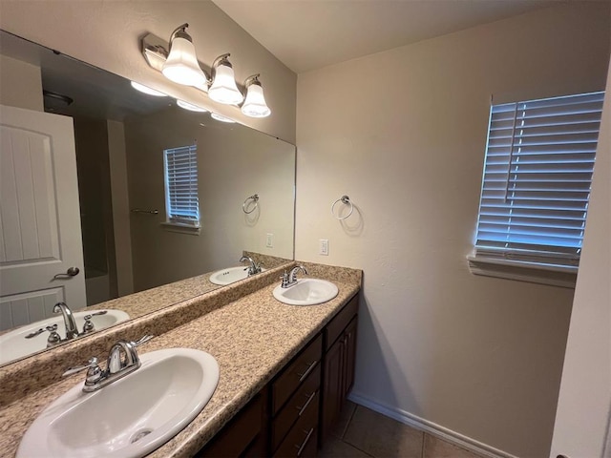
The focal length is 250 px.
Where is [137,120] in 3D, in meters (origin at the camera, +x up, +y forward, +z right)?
(0.45, 1.05, -0.70)

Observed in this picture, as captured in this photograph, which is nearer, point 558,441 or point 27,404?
point 558,441

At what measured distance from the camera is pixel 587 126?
116 cm

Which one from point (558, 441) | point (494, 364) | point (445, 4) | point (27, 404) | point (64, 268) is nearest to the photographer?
point (558, 441)

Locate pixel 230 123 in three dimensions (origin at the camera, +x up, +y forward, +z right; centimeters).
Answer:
(60, 143, -42)

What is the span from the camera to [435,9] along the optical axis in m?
1.20

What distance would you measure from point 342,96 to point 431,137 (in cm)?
64

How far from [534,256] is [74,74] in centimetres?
208

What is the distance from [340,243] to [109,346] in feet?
4.40

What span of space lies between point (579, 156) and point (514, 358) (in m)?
1.08

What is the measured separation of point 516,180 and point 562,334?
805 mm

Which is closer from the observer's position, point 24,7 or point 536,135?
point 24,7

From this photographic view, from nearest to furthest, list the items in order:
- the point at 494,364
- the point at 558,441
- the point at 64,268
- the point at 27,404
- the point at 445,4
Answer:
1. the point at 558,441
2. the point at 27,404
3. the point at 64,268
4. the point at 445,4
5. the point at 494,364

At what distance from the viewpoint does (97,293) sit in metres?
0.95

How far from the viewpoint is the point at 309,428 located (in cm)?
122

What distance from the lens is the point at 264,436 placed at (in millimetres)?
904

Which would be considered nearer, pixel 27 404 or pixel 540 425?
pixel 27 404

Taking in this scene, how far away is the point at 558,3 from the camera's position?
1.14 metres

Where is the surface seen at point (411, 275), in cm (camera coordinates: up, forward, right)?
(-29, 159, 67)

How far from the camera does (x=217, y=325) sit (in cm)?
115

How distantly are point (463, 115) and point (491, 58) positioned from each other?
0.29m

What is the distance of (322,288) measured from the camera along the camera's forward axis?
5.74 ft

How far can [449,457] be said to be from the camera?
1.48 metres
